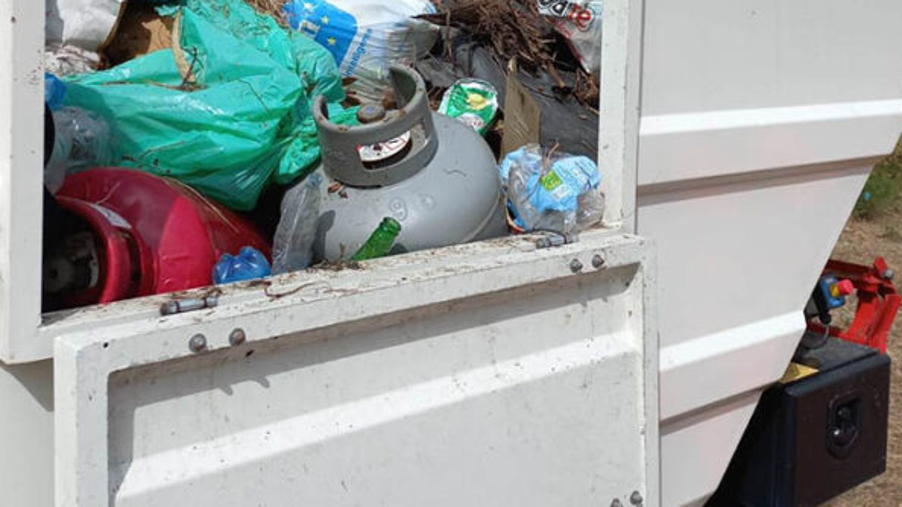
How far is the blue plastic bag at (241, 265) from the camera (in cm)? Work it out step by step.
Edge pixels: (212, 271), (270, 263)
Real span ≈ 9.7 cm
Span in the image = √((270 - 212)² + (271 - 263)²) = 59 px
Focal length ≈ 1110 px
Distance = focal length · real span / span in the image = 1110 · 9.7 / 59 = 182.5 cm
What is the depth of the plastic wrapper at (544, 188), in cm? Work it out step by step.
Edge pixels: (501, 184), (600, 184)
Real span ≈ 18.4 cm
Span in the image = 600 - 501 = 99 px
Distance = focal length · real span / span in the image = 1110 · 18.4 / 99 = 206.3 cm
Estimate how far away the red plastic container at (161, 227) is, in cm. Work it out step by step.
Edge pixels: (56, 192), (268, 252)
Real span ≈ 35.8 cm
Span in the image = √((268 - 56)² + (252 - 192)²) = 220 px
Distance = focal length · real span / span in the image = 1110 · 35.8 / 220 = 180.6 cm
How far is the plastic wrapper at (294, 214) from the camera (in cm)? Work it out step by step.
Edge pixels: (309, 173), (297, 270)
Real span ≈ 17.6 cm
Span in the image = √((309 - 297)² + (270 - 173)²) = 98 px
Distance = focal length · real span / span in the image = 1110 · 17.6 / 98 = 199.3 cm
